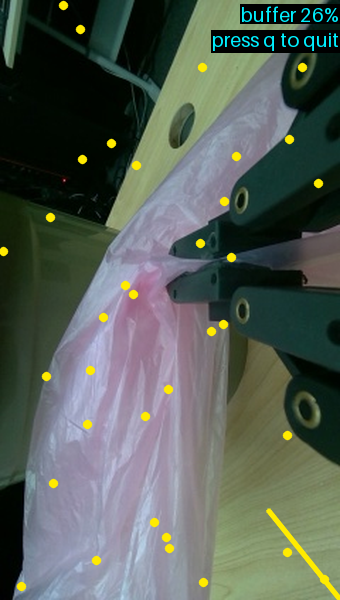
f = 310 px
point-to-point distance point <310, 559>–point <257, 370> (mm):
123
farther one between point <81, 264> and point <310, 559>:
point <310, 559>
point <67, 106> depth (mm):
1415
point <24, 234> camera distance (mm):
148
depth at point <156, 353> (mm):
121
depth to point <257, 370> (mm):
242
